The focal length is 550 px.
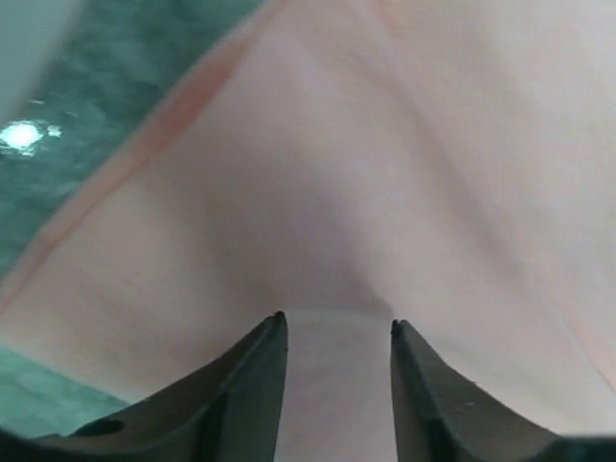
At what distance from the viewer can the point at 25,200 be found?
13.3 cm

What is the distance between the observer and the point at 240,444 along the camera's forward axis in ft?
0.311

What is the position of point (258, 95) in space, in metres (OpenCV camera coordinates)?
(-0.012, -0.033, 0.136)

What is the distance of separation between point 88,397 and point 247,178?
0.077 metres

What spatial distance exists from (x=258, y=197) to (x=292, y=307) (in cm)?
3.6

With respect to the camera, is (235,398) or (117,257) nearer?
(235,398)

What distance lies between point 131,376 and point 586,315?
15.7cm

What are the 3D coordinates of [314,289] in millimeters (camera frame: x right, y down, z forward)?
(2, 17, 160)

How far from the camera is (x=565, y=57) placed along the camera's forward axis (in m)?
0.151

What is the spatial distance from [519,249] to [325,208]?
69 mm

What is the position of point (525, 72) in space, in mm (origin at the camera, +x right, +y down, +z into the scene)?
(61, -44, 150)

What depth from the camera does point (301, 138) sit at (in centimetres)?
14.2

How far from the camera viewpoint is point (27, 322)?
0.471ft

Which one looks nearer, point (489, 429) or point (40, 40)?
point (489, 429)

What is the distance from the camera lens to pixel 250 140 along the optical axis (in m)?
0.139

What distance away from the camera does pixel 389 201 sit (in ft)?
0.508

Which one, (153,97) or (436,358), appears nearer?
(436,358)

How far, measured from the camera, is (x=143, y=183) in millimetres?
137

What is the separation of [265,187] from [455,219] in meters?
0.059

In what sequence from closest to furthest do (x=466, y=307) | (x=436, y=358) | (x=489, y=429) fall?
(x=489, y=429), (x=436, y=358), (x=466, y=307)

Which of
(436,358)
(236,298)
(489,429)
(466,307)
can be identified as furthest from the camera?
(466,307)

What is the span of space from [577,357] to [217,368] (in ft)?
0.510

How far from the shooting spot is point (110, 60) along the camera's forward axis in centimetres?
12.6
